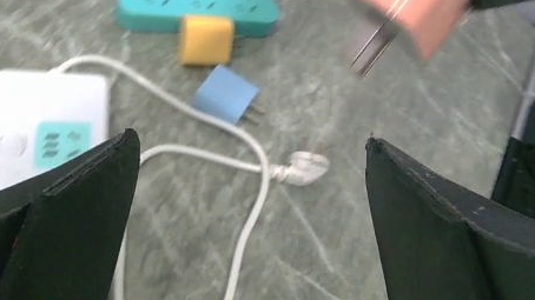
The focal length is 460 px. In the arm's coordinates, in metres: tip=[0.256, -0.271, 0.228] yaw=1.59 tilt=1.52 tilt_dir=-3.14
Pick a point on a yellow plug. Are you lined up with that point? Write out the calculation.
Yellow plug: at (206, 35)
Going straight down, the gripper lands at: (160, 293)
Offset right in the picture ≈ 0.003 m
Offset up in the picture ≈ 0.201 m
Picture right, in the arm's axes = (cos(yaw), sin(yaw)) = (cos(1.59), sin(1.59)) = (-0.019, 1.000)
Picture up, in the arm's axes = (-sin(yaw), cos(yaw)) = (-1.000, -0.019)
Move = offset right · picture right + offset up · picture up = 0.003 · (-0.019, 1.000) + 0.201 · (-1.000, -0.019) = (-0.201, -0.001) m
New position = tip + move = (0.256, -0.271) + (-0.201, -0.001) = (0.055, -0.272) m
Distance to move = √((-0.201)² + (-0.001)²) = 0.201 m
Lined up (within 0.02 m)? 0.201 ≥ 0.02, so no
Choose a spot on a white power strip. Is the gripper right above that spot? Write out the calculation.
White power strip: at (47, 117)
Going straight down, the gripper lands at: (160, 293)
Offset right in the picture ≈ -0.098 m
Offset up in the picture ≈ 0.099 m
Picture right, in the arm's axes = (cos(yaw), sin(yaw)) = (cos(1.59), sin(1.59)) = (-0.019, 1.000)
Picture up, in the arm's axes = (-sin(yaw), cos(yaw)) = (-1.000, -0.019)
Move = offset right · picture right + offset up · picture up = -0.098 · (-0.019, 1.000) + 0.099 · (-1.000, -0.019) = (-0.097, -0.100) m
New position = tip + move = (0.256, -0.271) + (-0.097, -0.100) = (0.159, -0.371) m
Distance to move = √((-0.097)² + (-0.100)²) = 0.139 m
Lined up (within 0.02 m)? 0.139 ≥ 0.02, so no
